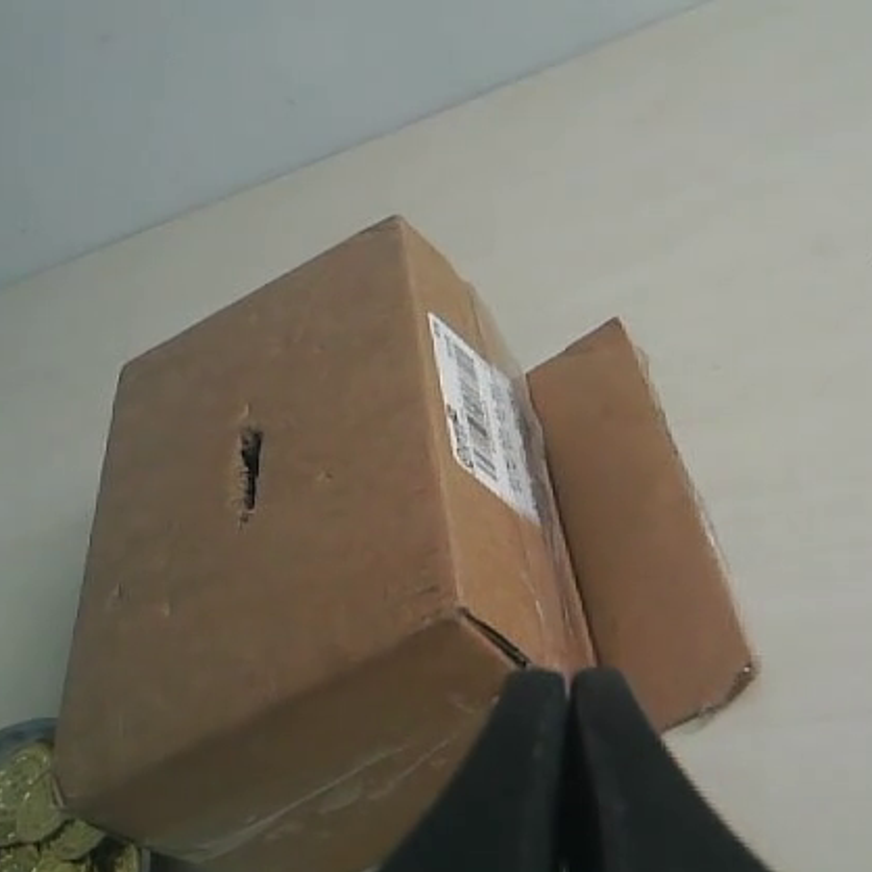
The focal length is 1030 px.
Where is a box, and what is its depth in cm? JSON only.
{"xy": [330, 553], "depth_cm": 29.3}
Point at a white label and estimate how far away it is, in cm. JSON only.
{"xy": [478, 401], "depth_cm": 34.7}
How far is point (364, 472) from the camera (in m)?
0.307
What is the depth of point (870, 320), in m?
0.392
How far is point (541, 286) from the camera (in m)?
0.500
